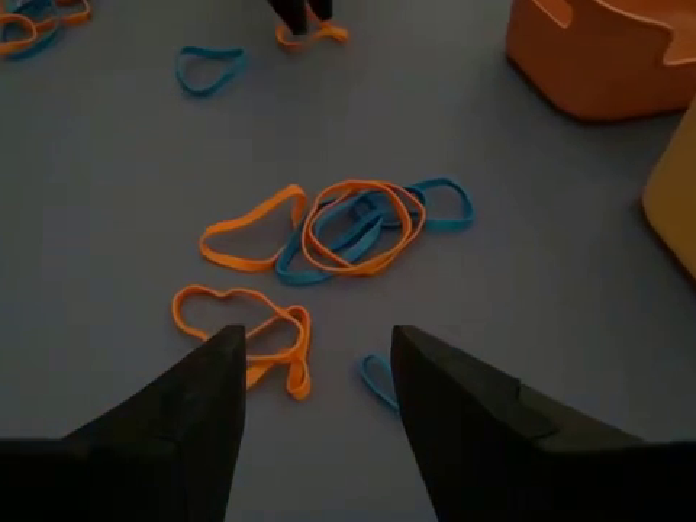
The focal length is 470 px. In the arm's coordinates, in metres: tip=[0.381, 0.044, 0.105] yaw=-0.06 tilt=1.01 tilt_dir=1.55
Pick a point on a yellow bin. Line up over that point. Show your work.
Yellow bin: at (692, 187)
Going straight down, the gripper lands at: (320, 466)
Gap right in the picture ≈ 0.191 m
Gap up in the picture ≈ 0.121 m
Picture right, in the arm's axes = (cos(yaw), sin(yaw)) = (cos(-0.06), sin(-0.06)) = (0.998, -0.060)
Picture up, in the arm's axes = (-sin(yaw), cos(yaw)) = (0.060, 0.998)
Move = gap right × picture right + gap up × picture up = 0.191 × (0.998, -0.060) + 0.121 × (0.060, 0.998) = (0.198, 0.109) m
Target = tip + move = (0.381, 0.044) + (0.198, 0.109) = (0.579, 0.153) m
Length of the move = √(0.198² + 0.109²) = 0.226 m
Lined up already (within 0.02 m)? 0.226 ≥ 0.02, so no
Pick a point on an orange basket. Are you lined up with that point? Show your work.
Orange basket: at (615, 55)
Going straight down, the gripper lands at: (320, 466)
Gap right in the picture ≈ 0.187 m
Gap up in the picture ≈ 0.219 m
Picture right, in the arm's axes = (cos(yaw), sin(yaw)) = (cos(-0.06), sin(-0.06)) = (0.998, -0.060)
Picture up, in the arm's axes = (-sin(yaw), cos(yaw)) = (0.060, 0.998)
Move = gap right × picture right + gap up × picture up = 0.187 × (0.998, -0.060) + 0.219 × (0.060, 0.998) = (0.200, 0.207) m
Target = tip + move = (0.381, 0.044) + (0.200, 0.207) = (0.581, 0.251) m
Length of the move = √(0.200² + 0.207²) = 0.288 m
Lined up (within 0.02 m)? 0.288 ≥ 0.02, so no
